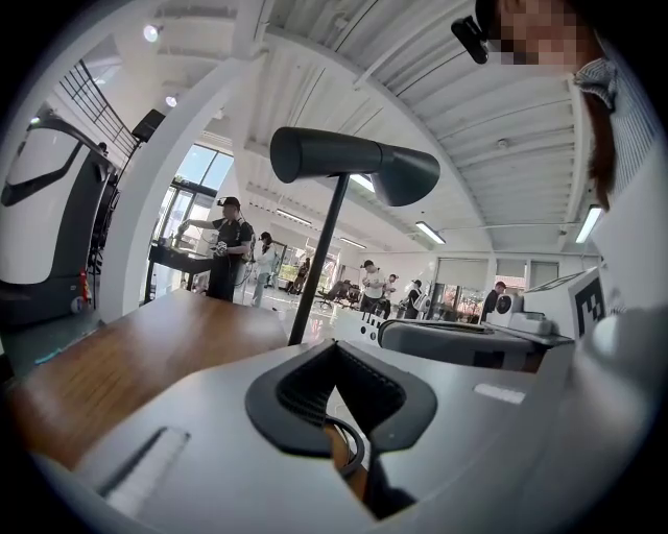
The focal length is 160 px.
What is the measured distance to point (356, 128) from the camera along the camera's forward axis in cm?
163.3

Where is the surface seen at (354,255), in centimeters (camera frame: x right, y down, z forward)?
(76.3, -37.1, 583.0)

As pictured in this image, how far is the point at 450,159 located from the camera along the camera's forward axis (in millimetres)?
1559

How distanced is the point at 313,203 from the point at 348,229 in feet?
4.658

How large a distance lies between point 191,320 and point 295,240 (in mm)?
6081

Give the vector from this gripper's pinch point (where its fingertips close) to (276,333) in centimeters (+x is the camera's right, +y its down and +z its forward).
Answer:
(-27.1, 25.9, 55.0)

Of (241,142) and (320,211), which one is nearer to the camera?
(241,142)

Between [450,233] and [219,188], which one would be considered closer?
[450,233]

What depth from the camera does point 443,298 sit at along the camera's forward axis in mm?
4375

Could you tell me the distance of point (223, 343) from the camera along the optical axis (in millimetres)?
435

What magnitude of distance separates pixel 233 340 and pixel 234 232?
1.440 m

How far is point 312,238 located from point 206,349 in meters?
6.192

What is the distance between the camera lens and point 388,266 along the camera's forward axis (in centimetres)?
561.6

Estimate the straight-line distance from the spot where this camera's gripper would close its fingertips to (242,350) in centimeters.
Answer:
50.7

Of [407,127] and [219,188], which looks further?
[219,188]

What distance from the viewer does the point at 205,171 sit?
4.765 meters

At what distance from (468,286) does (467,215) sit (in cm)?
253.7

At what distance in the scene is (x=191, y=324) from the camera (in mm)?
445

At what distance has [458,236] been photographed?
11.166ft

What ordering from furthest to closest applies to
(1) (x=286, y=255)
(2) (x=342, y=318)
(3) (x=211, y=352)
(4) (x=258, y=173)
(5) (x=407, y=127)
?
(1) (x=286, y=255) → (4) (x=258, y=173) → (2) (x=342, y=318) → (5) (x=407, y=127) → (3) (x=211, y=352)

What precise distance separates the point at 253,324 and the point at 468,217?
3.882 m

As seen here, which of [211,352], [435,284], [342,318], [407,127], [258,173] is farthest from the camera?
[435,284]

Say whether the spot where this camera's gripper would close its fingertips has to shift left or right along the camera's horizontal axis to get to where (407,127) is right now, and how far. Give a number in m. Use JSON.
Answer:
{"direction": "right", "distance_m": 0.757}

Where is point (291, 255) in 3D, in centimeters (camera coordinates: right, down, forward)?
(-166.5, -39.2, 608.5)

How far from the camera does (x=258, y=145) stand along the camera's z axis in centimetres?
219.1

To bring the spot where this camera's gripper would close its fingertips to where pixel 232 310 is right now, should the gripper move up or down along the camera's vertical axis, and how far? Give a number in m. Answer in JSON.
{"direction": "down", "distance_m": 0.188}

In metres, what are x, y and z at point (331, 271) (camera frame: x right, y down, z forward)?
(-0.091, 0.242, 5.579)
